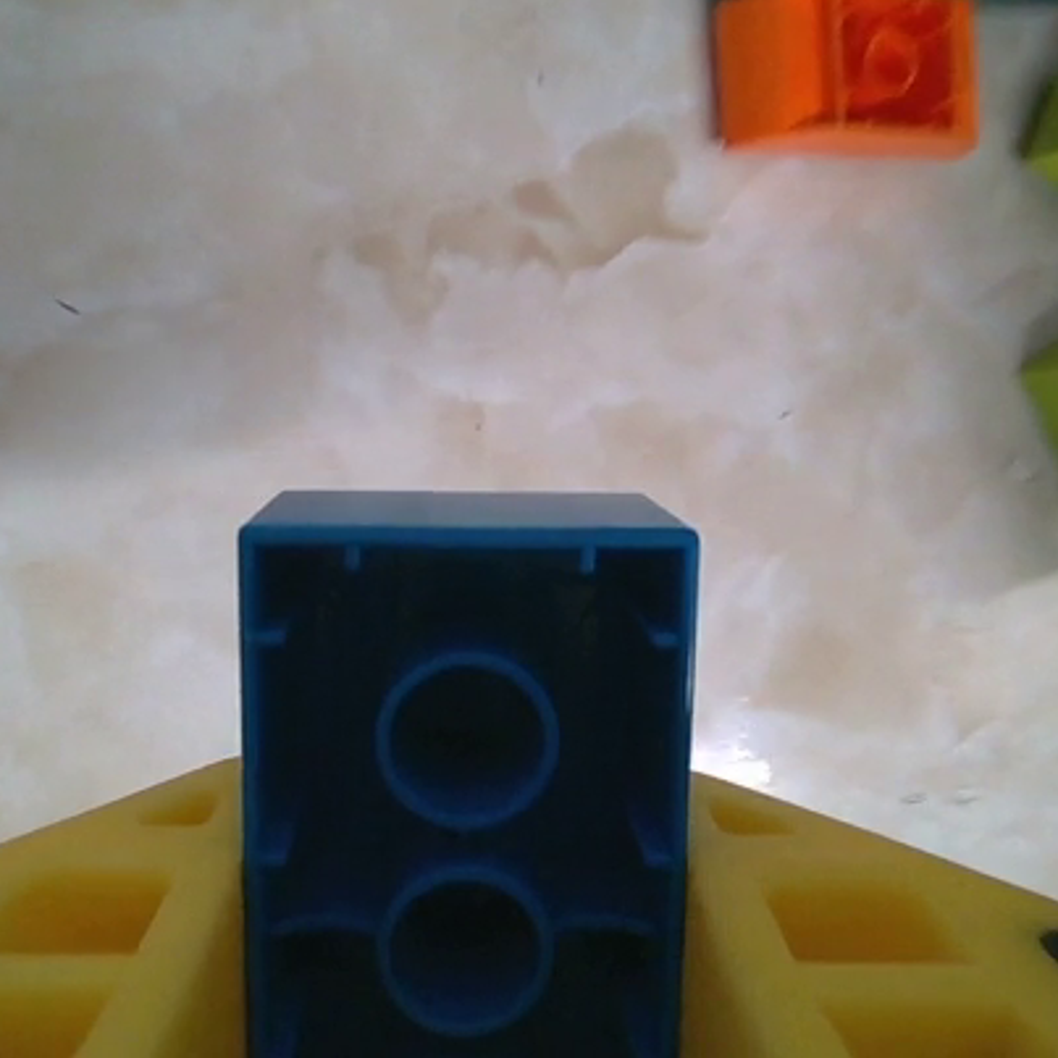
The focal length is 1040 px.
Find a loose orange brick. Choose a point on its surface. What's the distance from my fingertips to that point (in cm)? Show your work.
Where the fingertips would meet: pixel (466, 818), depth ≈ 9.4 cm
Loose orange brick: pixel (846, 64), depth ≈ 21.9 cm
Ahead = object depth - fingertip depth = 21.9 - 9.4 = 12.5 cm
Right of the fingertips ≈ 8.2 cm
Down from the fingertips ≈ -11.5 cm
Total distance = √(ahead² + right² + down²) = √(12.5² + 8.2² + (-11.5)²) = 18.9 cm
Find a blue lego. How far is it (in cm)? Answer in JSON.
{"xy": [468, 668], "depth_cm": 7.9}
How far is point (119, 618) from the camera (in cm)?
18.7
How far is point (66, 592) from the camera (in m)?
0.184
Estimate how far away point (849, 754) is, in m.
0.239
